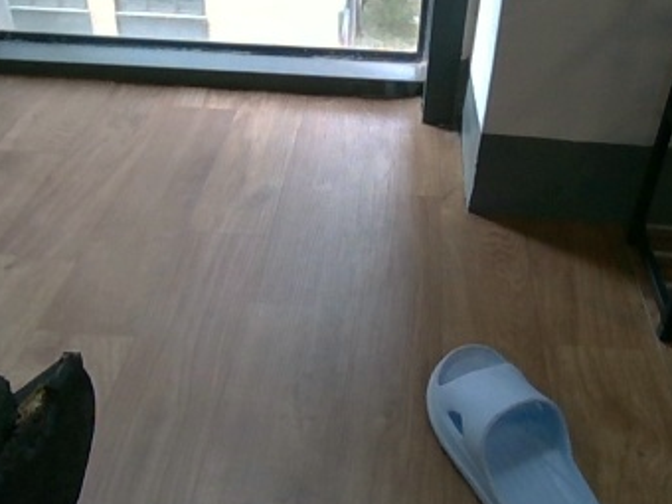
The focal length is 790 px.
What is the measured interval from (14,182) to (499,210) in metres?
0.685

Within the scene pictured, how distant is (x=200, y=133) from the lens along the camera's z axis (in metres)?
1.261

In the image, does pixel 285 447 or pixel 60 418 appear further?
pixel 285 447

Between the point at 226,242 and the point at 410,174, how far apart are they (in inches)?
12.09

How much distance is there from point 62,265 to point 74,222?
0.317 feet

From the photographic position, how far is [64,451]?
8.9 centimetres

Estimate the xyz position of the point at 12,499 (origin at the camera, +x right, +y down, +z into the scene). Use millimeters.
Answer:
(-32, 25, 80)

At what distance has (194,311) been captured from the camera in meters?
0.901

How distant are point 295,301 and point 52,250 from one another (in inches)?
12.86

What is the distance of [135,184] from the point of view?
3.709 ft

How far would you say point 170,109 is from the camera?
132.8 cm

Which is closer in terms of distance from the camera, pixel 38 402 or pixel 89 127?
pixel 38 402

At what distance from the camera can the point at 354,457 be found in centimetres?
74.4

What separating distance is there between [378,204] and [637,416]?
1.481 feet

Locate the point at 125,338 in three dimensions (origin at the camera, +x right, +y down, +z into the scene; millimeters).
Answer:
(-229, 94, 865)

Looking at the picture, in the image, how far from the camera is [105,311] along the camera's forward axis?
0.901 m

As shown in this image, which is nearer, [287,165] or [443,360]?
[443,360]

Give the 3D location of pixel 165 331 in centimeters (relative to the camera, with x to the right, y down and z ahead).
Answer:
(-18.8, 8.6, 87.3)

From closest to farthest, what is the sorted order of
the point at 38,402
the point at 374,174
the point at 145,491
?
the point at 38,402 → the point at 145,491 → the point at 374,174

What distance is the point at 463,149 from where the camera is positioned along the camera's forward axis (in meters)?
1.193

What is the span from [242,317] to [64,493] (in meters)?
0.809

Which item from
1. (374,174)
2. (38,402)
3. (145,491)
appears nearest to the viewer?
(38,402)

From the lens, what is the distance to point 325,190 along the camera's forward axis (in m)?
1.119
